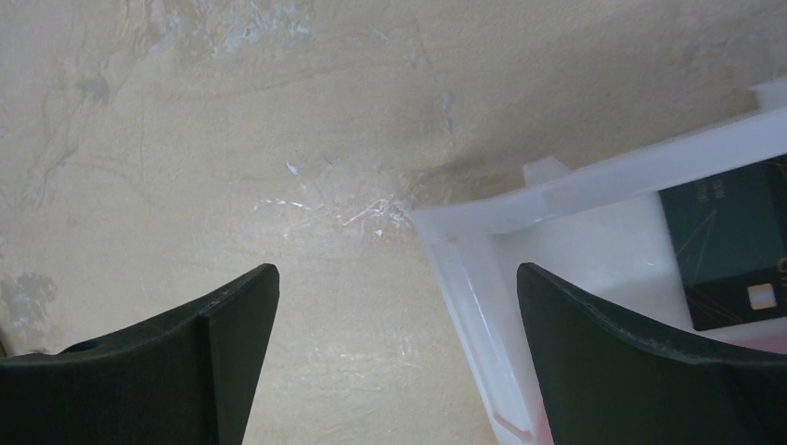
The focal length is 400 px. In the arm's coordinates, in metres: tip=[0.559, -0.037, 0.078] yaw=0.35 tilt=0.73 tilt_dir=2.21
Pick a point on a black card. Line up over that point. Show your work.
Black card: pixel (725, 210)
Going straight down, the gripper lands at: (428, 234)
Offset right in the picture ≈ 0.128 m
Offset up in the picture ≈ 0.018 m
Picture right, in the arm's axes = (cos(yaw), sin(yaw)) = (cos(0.35), sin(0.35)) = (0.939, 0.343)
Picture up, in the arm's axes = (-sin(yaw), cos(yaw)) = (-0.343, 0.939)
Move = offset right × picture right + offset up × picture up = 0.128 × (0.939, 0.343) + 0.018 × (-0.343, 0.939) = (0.114, 0.061) m
Target = tip + move = (0.559, -0.037) + (0.114, 0.061) = (0.673, 0.024) m
Distance to move = √(0.114² + 0.061²) = 0.129 m
Lined up before moving (within 0.02 m)? 0.129 ≥ 0.02, so no
